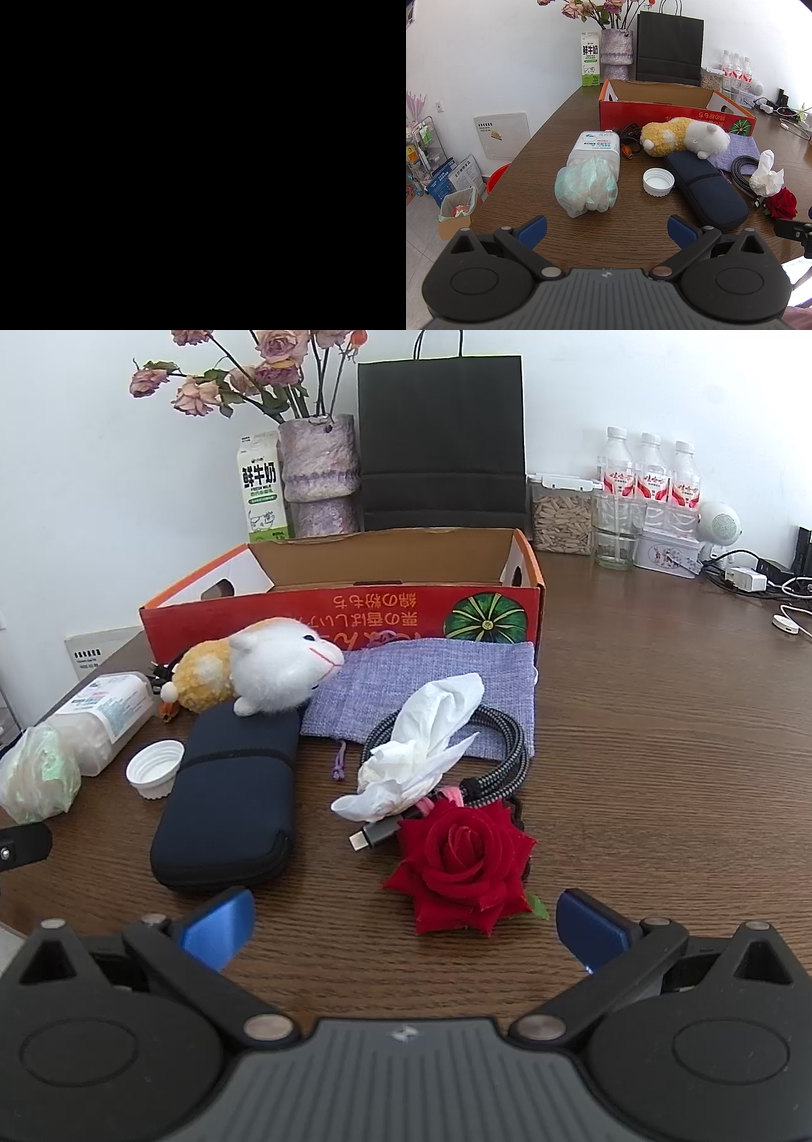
**Question:** Depth reading at the point at <541, 175>?
**Answer:** 27.1 cm

**Question:** Depth reading at the point at <488, 167>?
**Answer:** 123.4 cm

**Question:** Depth reading at the point at <697, 243>?
**Answer:** 7.7 cm

**Question:** Depth reading at the point at <683, 63>?
**Answer:** 61.3 cm

**Question:** Depth reading at the point at <650, 234>?
**Answer:** 19.2 cm

